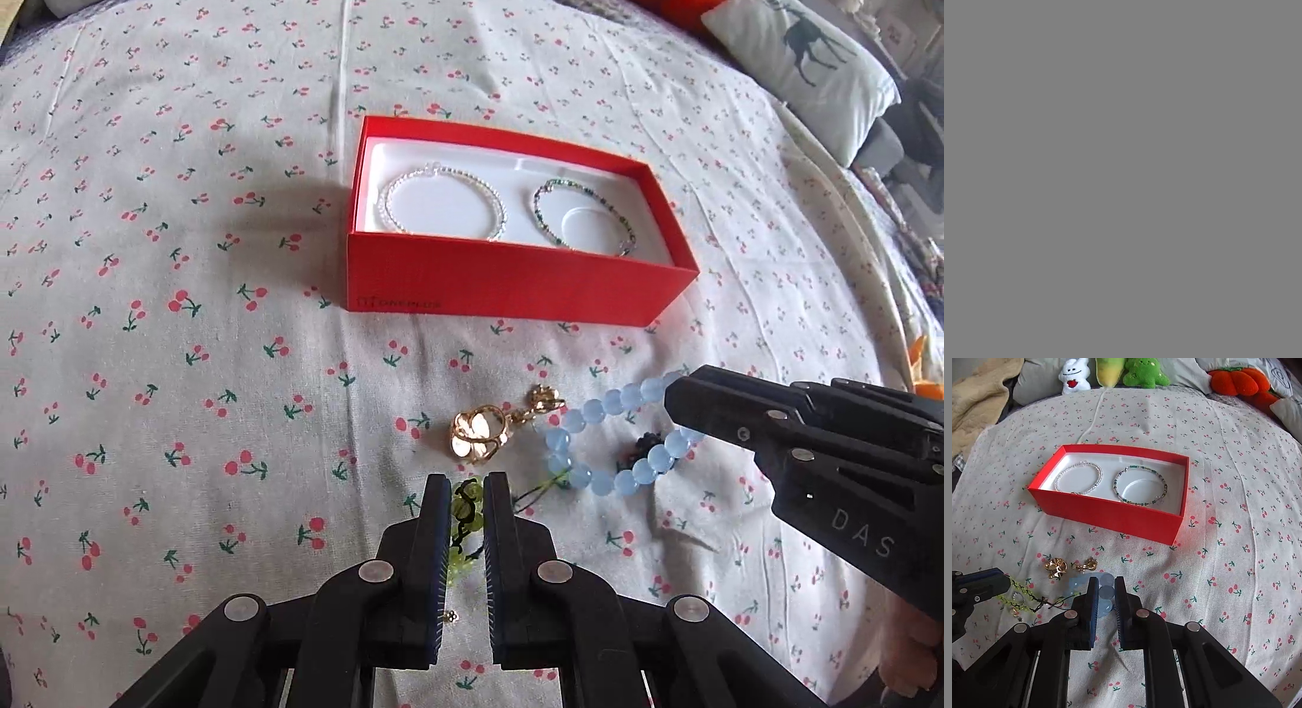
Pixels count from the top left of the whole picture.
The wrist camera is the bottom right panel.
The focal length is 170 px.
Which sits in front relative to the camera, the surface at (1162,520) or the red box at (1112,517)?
the surface at (1162,520)
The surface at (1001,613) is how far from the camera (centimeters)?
14.7 centimeters
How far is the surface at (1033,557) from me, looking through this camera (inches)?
7.4 inches
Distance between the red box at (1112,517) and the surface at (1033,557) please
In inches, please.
4.6 inches
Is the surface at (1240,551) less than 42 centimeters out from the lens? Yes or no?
yes
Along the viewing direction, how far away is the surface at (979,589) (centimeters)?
8.5 centimeters
